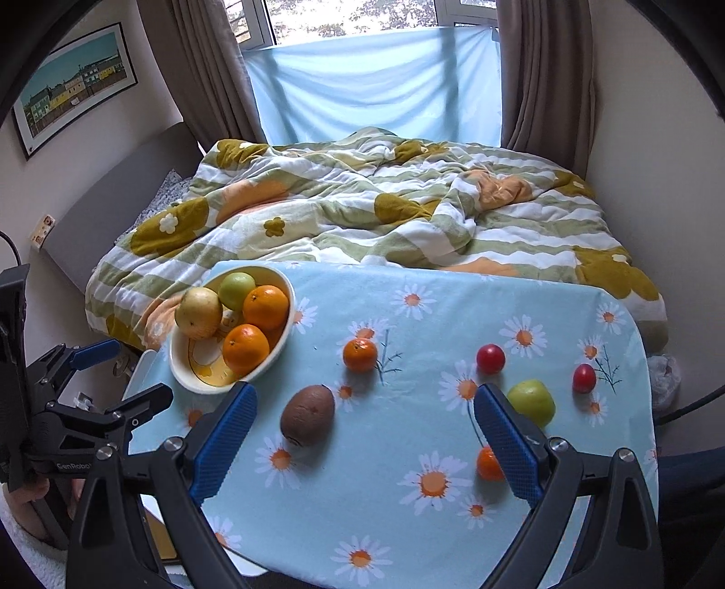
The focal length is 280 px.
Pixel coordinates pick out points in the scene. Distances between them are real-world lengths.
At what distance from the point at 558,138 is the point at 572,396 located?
1326mm

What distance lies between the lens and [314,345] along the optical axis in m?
0.329

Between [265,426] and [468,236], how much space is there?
1.982 feet

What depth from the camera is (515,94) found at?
82.2cm

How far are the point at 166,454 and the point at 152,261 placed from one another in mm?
991

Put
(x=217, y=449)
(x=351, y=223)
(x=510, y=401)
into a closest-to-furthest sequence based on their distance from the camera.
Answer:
(x=217, y=449) → (x=510, y=401) → (x=351, y=223)

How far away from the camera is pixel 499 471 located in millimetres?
190

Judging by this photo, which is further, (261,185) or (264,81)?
(264,81)

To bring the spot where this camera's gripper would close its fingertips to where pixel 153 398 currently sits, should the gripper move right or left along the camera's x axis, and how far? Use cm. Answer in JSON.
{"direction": "left", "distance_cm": 13.4}

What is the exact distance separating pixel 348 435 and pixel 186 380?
0.687 feet

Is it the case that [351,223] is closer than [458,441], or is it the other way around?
[458,441]

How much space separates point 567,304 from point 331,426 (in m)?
0.334

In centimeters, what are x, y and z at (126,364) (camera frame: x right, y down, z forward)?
(-108.7, 25.3, 91.3)

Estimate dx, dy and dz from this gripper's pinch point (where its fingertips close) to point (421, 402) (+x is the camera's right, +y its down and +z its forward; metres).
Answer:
(0.058, 0.057, 0.139)

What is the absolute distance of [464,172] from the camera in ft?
2.478

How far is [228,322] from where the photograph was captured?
36.3 cm

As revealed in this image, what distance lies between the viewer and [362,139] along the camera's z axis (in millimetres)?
1063

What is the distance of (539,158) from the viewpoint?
0.907 m

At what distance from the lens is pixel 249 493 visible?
0.748 feet

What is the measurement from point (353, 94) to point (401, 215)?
0.979 metres

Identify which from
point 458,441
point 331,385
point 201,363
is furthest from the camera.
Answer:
point 201,363

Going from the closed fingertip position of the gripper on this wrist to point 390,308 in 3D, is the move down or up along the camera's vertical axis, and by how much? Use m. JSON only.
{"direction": "up", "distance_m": 0.038}

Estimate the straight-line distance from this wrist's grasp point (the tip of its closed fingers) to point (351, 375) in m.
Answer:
0.174

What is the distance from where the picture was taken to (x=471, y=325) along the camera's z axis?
12.29 inches

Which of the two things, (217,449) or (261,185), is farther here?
(261,185)

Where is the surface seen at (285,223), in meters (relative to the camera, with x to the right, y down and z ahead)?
(-0.226, -0.252, 0.760)

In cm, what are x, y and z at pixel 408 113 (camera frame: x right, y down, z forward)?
(23.6, -101.4, 116.0)
